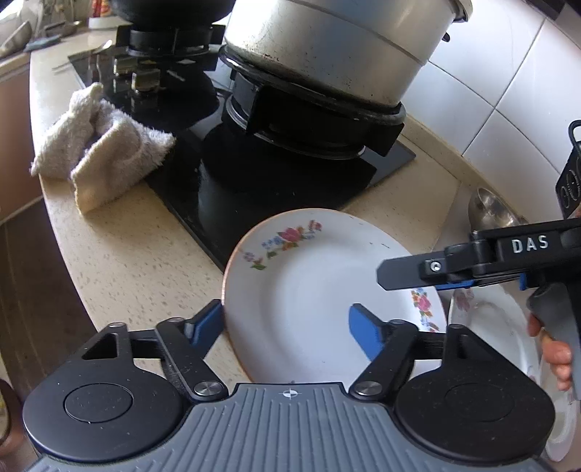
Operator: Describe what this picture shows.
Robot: A black gripper reaches toward a white plate with a floral rim on a kitchen counter, beside a black stove with pots on it and a crumpled cloth.
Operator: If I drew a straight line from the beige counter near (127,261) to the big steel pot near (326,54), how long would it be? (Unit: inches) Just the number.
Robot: 8.7
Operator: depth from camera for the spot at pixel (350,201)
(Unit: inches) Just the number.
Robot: 10.5
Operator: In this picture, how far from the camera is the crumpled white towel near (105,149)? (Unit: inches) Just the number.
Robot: 6.3
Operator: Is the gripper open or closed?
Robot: Open
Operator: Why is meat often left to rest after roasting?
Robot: Resting helps the meat keep its juices when it is cut.
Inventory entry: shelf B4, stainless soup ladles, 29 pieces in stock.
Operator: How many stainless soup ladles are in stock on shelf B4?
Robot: There are 29 pieces in stock.
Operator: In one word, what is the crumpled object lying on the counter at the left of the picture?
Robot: Cloth
